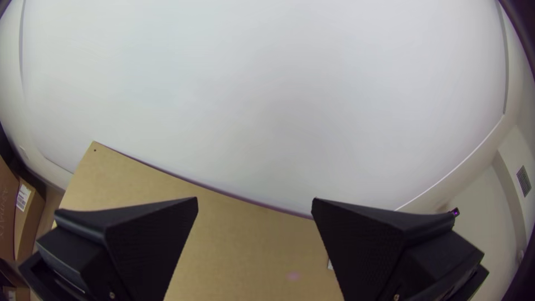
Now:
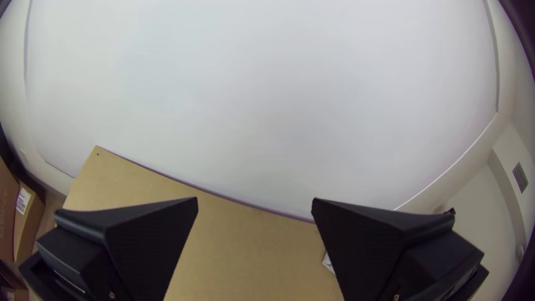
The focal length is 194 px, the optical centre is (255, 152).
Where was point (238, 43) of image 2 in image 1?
[243, 31]
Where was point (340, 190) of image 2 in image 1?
[346, 188]
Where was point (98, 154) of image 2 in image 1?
[95, 150]
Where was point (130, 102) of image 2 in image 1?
[126, 95]
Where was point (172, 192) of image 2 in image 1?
[172, 189]
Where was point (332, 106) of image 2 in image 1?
[343, 101]
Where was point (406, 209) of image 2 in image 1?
[408, 208]
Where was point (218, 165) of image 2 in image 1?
[220, 161]
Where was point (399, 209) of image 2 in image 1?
[401, 209]
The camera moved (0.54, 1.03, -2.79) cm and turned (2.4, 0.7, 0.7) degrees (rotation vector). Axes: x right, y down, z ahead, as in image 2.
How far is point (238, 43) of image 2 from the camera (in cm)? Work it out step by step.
In image 1: (243, 31)
Lens distortion: too large to triangulate
Estimated depth ≈ 30.0 cm
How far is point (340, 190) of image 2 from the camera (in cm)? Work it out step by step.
In image 1: (346, 188)
Lens distortion: too large to triangulate
Estimated depth ≈ 67.2 cm
